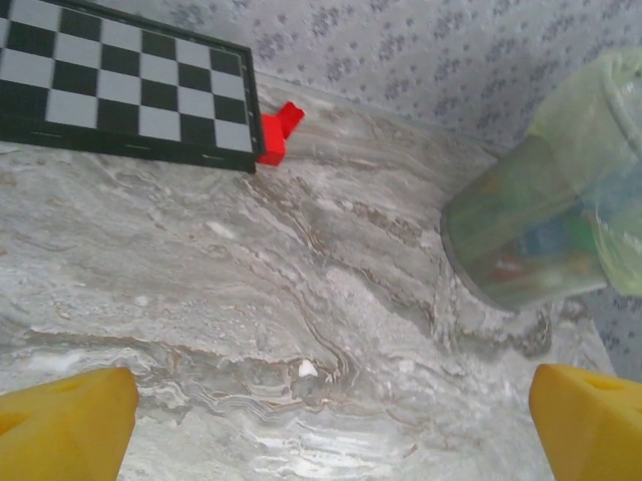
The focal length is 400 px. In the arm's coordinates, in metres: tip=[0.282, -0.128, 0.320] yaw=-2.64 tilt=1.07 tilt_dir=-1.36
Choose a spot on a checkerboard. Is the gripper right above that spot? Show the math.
Checkerboard: pixel (96, 79)
Where the gripper would land: (160, 454)
Gap right in the picture ≈ -0.144 m
Gap up in the picture ≈ 0.337 m
Picture right, in the arm's axes = (cos(yaw), sin(yaw)) = (cos(-2.64), sin(-2.64)) = (-0.877, -0.481)
Picture up, in the arm's axes = (-sin(yaw), cos(yaw)) = (0.481, -0.877)
Move = gap right × picture right + gap up × picture up = -0.144 × (-0.877, -0.481) + 0.337 × (0.481, -0.877) = (0.288, -0.226) m
Goal = tip + move = (0.282, -0.128) + (0.288, -0.226) = (0.570, -0.354) m
Distance to move = √(0.288² + (-0.226)²) = 0.366 m
Lined up (within 0.02 m)? 0.366 ≥ 0.02, so no
